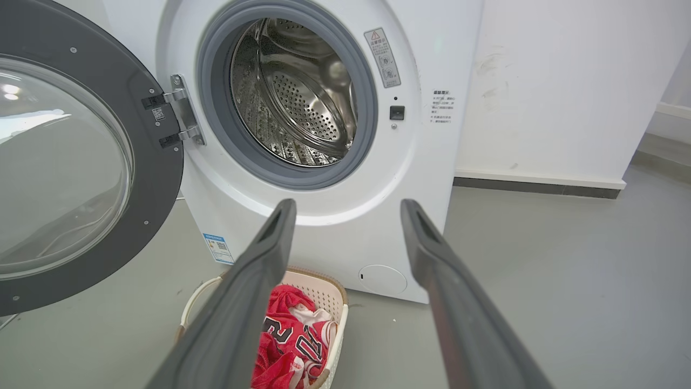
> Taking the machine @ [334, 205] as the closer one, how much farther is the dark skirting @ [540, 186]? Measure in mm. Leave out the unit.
433
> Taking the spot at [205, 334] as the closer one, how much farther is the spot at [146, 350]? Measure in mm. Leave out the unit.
549
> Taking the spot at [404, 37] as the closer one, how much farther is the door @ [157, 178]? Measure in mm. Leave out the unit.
148
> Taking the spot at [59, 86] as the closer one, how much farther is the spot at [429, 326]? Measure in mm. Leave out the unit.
257
